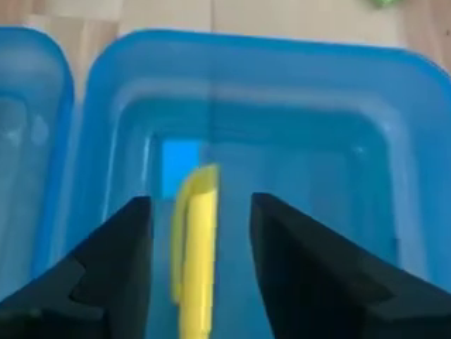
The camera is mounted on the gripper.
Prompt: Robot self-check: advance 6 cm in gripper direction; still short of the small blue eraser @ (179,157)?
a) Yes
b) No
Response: a

